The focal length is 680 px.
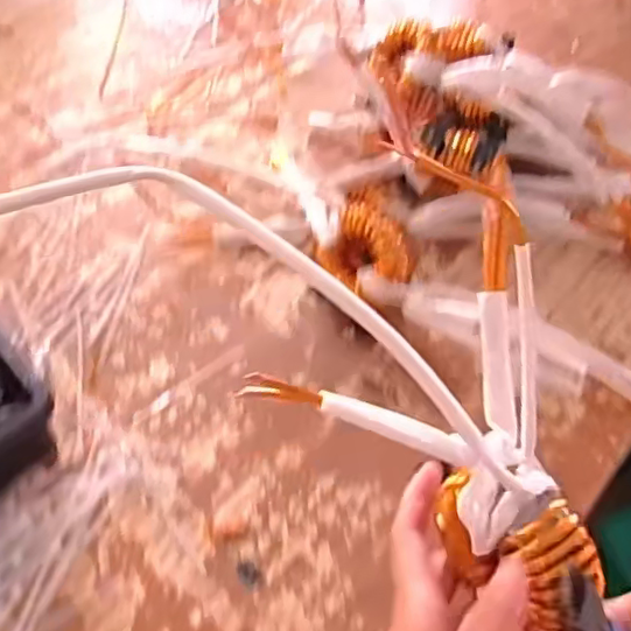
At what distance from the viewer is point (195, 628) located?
0.436 metres

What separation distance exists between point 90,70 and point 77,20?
16.8 centimetres

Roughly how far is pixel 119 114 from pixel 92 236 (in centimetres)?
19.4

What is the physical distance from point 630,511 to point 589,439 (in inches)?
21.05

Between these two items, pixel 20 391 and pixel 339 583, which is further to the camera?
pixel 20 391

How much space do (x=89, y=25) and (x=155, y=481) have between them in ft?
2.407

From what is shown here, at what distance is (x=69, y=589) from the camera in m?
0.455

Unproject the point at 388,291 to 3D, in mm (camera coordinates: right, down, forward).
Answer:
(53, -21, 506)

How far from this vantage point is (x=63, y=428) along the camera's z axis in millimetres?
525

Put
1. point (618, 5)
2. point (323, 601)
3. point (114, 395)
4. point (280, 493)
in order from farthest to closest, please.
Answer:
point (618, 5)
point (114, 395)
point (280, 493)
point (323, 601)

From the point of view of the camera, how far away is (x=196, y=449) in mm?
507

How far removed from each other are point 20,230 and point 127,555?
0.358 m

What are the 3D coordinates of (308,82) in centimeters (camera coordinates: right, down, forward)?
(-1.0, -27.9, 77.5)

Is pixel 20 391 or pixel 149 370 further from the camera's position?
pixel 149 370

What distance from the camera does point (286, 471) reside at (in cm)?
49.0

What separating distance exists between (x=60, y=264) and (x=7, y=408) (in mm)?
198

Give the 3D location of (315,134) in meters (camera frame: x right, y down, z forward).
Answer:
(-0.001, -0.195, 0.706)

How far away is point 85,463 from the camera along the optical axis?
506mm

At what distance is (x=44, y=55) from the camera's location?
88.4 cm

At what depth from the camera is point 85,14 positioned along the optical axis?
0.959 m

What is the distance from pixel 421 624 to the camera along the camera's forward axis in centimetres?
31.5

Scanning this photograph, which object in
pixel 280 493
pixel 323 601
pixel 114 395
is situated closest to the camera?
pixel 323 601

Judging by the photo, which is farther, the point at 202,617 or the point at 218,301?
the point at 218,301
